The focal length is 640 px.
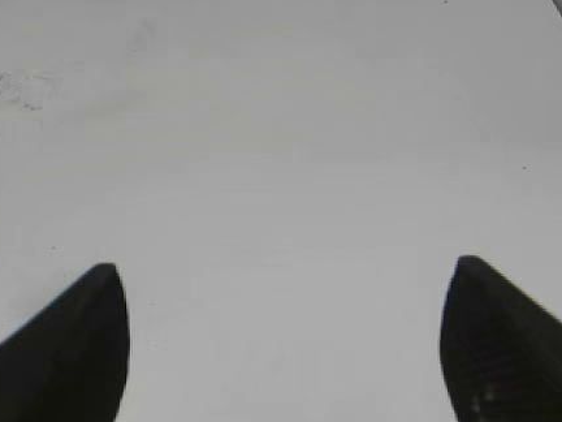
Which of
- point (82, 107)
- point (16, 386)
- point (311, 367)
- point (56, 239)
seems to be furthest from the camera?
point (82, 107)

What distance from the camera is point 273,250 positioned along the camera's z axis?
383mm

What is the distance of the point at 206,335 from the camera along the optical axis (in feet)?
1.16

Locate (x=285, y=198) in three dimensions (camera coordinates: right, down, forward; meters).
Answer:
(0.003, -0.008, 0.404)

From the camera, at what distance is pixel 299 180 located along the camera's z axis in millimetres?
412

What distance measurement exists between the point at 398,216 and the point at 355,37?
0.17 metres

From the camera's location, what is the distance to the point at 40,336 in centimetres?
9.1

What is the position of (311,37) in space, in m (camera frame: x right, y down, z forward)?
(0.024, -0.134, 0.487)

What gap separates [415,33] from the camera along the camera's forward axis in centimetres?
48.9

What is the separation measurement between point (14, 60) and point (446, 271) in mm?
343

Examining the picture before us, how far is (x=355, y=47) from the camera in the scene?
480 mm

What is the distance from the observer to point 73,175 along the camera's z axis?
41.5cm

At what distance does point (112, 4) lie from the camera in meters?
0.51

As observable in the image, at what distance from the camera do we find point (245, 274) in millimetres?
374

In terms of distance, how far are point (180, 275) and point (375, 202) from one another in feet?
0.42

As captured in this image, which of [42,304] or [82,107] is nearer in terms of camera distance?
[42,304]

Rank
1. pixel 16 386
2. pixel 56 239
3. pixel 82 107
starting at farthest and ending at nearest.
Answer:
1. pixel 82 107
2. pixel 56 239
3. pixel 16 386

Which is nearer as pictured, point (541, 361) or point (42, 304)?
point (541, 361)

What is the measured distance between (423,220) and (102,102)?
0.776 ft

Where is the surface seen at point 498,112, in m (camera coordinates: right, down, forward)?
(0.153, -0.069, 0.443)

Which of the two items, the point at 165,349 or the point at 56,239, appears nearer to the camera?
the point at 165,349

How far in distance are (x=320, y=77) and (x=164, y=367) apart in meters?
0.23

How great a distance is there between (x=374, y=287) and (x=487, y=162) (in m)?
0.12
